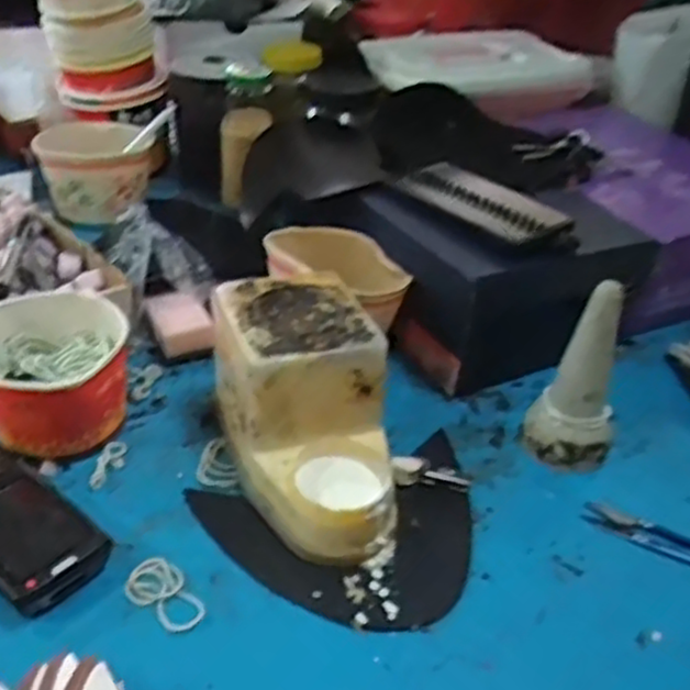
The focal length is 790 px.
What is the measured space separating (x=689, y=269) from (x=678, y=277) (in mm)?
12

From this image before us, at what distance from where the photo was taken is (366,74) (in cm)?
93.3

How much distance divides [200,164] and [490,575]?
64.7 cm

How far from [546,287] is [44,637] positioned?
484 mm

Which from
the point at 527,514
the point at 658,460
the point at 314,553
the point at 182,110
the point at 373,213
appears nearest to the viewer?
the point at 314,553

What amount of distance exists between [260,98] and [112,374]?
442 millimetres

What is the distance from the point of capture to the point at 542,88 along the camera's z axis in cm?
104.2

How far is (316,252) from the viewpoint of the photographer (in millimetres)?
727

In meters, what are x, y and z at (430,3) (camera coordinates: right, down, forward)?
(0.114, -0.456, 1.068)

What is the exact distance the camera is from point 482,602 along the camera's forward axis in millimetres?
506

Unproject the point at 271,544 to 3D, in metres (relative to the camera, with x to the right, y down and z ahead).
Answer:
(-0.050, 0.136, 0.531)

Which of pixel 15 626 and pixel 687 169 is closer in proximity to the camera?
pixel 15 626

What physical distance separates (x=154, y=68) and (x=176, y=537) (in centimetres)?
65.1

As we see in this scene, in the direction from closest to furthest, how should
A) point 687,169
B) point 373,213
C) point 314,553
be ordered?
point 314,553 < point 373,213 < point 687,169

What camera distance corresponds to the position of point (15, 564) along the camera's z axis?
1.520 ft

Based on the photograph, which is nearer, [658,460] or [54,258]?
[658,460]

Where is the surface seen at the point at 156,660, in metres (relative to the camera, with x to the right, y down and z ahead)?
(-0.109, 0.182, 0.446)

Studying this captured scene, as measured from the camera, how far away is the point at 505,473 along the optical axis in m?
0.607

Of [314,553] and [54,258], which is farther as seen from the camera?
[54,258]

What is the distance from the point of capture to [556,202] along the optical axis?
817 millimetres

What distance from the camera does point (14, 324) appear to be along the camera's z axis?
0.614m

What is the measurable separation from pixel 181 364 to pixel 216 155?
0.367 metres

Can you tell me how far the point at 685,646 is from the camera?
0.498 meters
